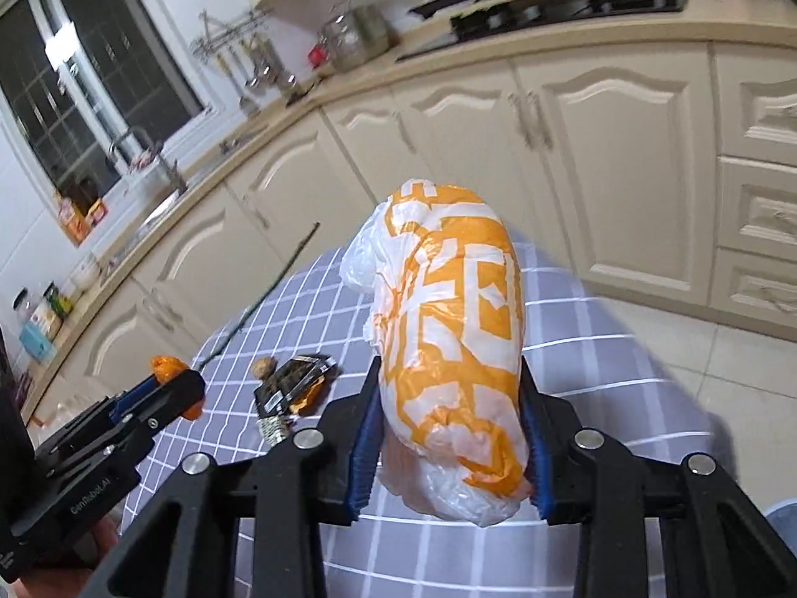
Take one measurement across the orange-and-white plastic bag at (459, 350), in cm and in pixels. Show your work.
Physical span ≈ 3.8 cm
Opposite edges: (381, 366), (522, 338)
Apparent span = √((522 − 381)² + (366 − 338)²) = 144 px
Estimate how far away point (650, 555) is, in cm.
12.8
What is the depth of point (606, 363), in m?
0.218
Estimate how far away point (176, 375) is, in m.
0.160
